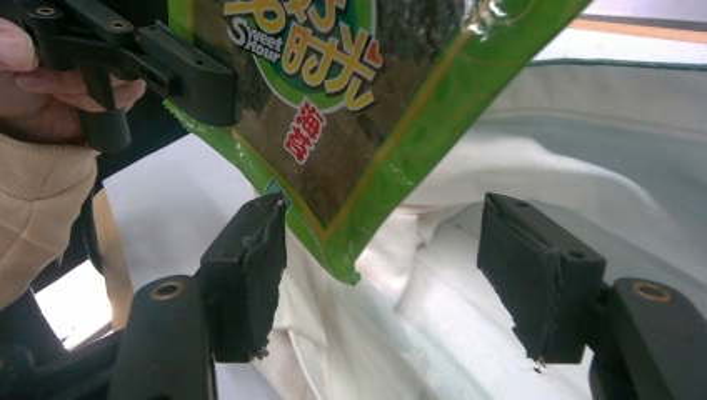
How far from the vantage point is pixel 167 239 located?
333 mm

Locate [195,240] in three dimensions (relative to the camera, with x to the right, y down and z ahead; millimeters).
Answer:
(-139, 37, 321)

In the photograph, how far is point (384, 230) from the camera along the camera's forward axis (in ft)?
0.70

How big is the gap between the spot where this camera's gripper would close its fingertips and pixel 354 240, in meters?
0.01

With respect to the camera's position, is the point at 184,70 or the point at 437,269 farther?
the point at 437,269

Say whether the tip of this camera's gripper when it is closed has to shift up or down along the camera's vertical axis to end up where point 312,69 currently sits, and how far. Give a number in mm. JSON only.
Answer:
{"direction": "up", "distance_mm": 44}

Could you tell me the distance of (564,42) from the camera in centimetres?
37.7

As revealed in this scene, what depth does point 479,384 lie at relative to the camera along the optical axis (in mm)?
179

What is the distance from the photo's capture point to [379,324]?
181 millimetres

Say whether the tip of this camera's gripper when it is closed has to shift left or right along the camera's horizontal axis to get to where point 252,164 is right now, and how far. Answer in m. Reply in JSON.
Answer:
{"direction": "left", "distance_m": 0.046}

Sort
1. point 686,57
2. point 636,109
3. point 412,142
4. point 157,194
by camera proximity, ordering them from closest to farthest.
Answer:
point 412,142 → point 636,109 → point 686,57 → point 157,194

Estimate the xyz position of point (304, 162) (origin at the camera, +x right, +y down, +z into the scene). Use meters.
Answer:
(-0.016, -0.012, 0.118)

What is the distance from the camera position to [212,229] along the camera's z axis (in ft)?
1.07

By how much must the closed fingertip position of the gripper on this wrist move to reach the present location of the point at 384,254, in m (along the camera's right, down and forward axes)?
(0.010, 0.026, 0.101)

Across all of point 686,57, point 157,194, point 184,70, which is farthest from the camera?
point 157,194

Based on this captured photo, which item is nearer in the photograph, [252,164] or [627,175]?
[252,164]

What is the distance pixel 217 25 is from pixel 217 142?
0.04 meters

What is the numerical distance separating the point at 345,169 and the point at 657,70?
12.6cm

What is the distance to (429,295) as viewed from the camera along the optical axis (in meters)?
0.22

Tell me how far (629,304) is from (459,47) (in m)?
0.06

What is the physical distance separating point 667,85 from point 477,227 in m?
0.13

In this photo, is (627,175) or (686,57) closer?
(627,175)

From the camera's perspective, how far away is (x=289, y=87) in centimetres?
11.0

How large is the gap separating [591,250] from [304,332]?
10.6cm

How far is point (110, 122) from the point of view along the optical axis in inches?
8.24

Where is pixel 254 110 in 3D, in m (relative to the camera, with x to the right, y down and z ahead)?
(-0.034, -0.030, 0.124)
